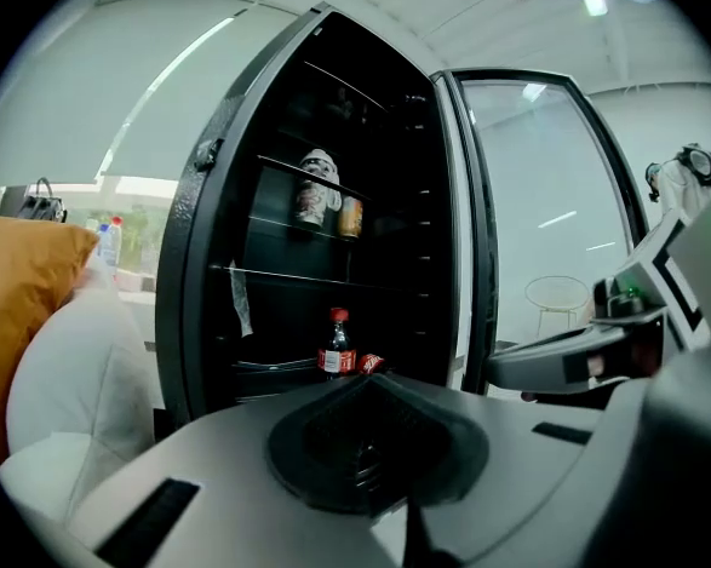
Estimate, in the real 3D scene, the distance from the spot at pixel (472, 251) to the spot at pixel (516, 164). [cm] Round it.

~233 cm

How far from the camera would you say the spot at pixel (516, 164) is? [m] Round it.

That's 1.38 m.

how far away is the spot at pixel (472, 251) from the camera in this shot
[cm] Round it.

The camera is 25 cm from the spot at pixel (472, 251).

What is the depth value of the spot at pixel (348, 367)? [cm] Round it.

It's about 26 cm away.

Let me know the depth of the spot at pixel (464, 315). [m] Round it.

About 0.28 m.

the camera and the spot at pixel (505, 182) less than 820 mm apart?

no

